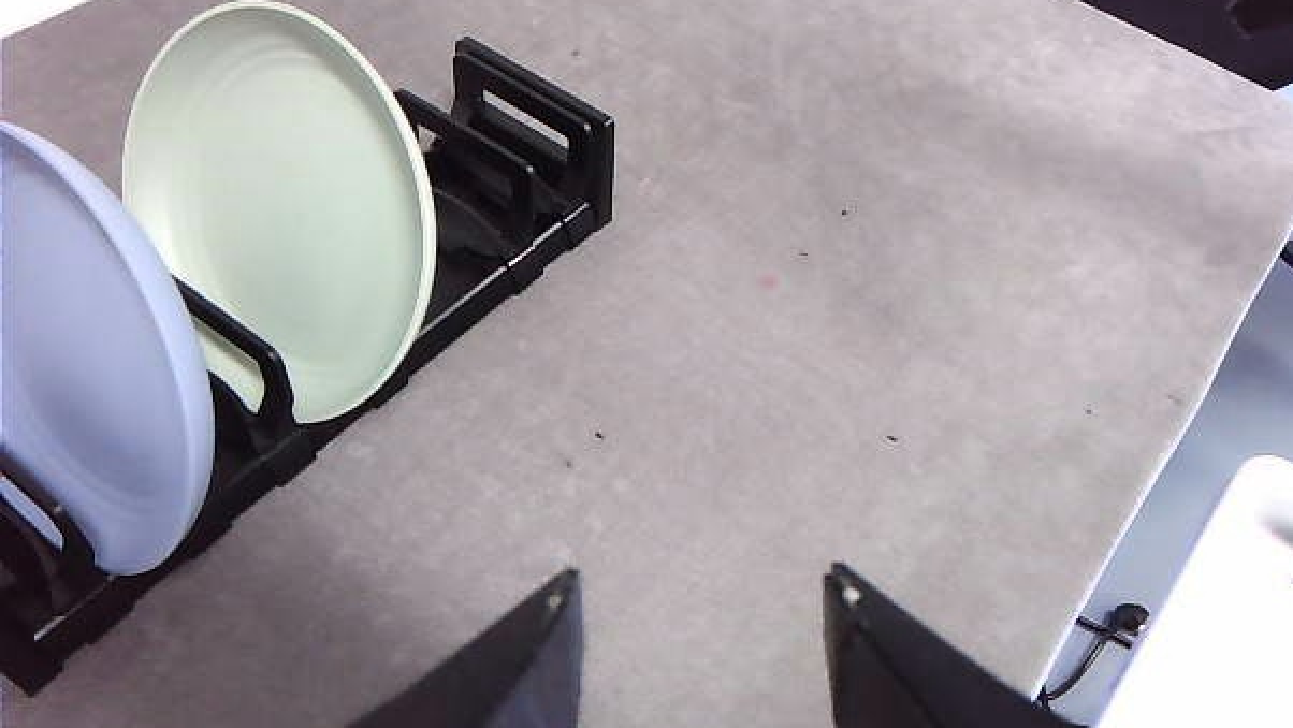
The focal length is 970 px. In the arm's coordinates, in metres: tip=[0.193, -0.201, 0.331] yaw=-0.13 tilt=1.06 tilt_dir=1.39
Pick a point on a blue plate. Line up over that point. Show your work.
Blue plate: pixel (84, 379)
Where the gripper would land: below the picture
Offset right in the picture ≈ -0.257 m
Offset up in the picture ≈ 0.222 m
Picture right, in the arm's axes = (cos(yaw), sin(yaw)) = (cos(-0.13), sin(-0.13)) = (0.992, -0.130)
Picture up, in the arm's axes = (-sin(yaw), cos(yaw)) = (0.130, 0.992)
Move = offset right · picture right + offset up · picture up = -0.257 · (0.992, -0.130) + 0.222 · (0.130, 0.992) = (-0.226, 0.254) m
Target = tip + move = (0.193, -0.201) + (-0.226, 0.254) = (-0.033, 0.053) m
Length of the move = √((-0.226)² + 0.254²) = 0.340 m
Lined up before moving (within 0.02 m)? 0.340 ≥ 0.02, so no
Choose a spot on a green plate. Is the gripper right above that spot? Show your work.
Green plate: pixel (280, 196)
Where the gripper would land: below the picture
Offset right in the picture ≈ -0.195 m
Offset up in the picture ≈ 0.328 m
Picture right, in the arm's axes = (cos(yaw), sin(yaw)) = (cos(-0.13), sin(-0.13)) = (0.992, -0.130)
Picture up, in the arm's axes = (-sin(yaw), cos(yaw)) = (0.130, 0.992)
Move = offset right · picture right + offset up · picture up = -0.195 · (0.992, -0.130) + 0.328 · (0.130, 0.992) = (-0.151, 0.351) m
Target = tip + move = (0.193, -0.201) + (-0.151, 0.351) = (0.042, 0.150) m
Length of the move = √((-0.151)² + 0.351²) = 0.382 m
Lined up (within 0.02 m)? 0.382 ≥ 0.02, so no
